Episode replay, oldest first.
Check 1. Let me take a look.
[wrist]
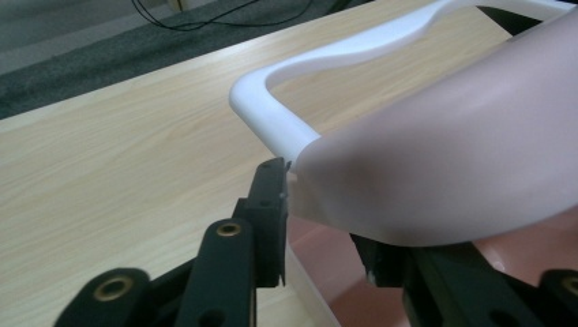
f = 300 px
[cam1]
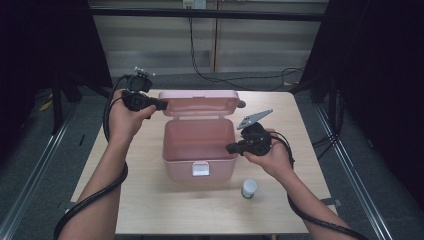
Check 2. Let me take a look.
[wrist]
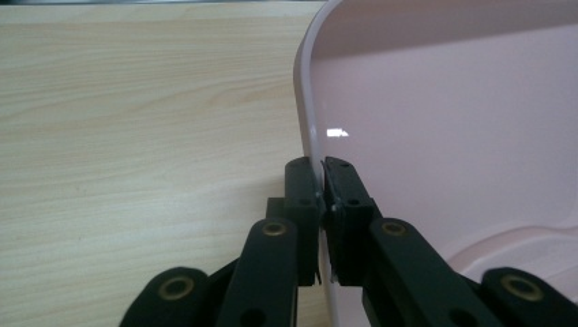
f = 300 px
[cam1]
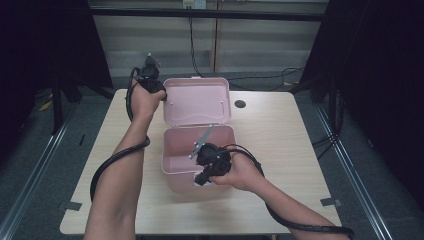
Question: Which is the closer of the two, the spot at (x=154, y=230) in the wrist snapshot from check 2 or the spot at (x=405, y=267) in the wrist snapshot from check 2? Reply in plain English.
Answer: Comparing the spot at (x=154, y=230) in the wrist snapshot from check 2 and the spot at (x=405, y=267) in the wrist snapshot from check 2, the smaller distance from the camera belongs to the spot at (x=405, y=267) in the wrist snapshot from check 2.

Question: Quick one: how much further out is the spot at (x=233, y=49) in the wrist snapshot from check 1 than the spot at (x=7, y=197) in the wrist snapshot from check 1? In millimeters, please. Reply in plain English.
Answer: The depth gap between the spot at (x=7, y=197) in the wrist snapshot from check 1 and the farther spot at (x=233, y=49) in the wrist snapshot from check 1 is 120 mm.

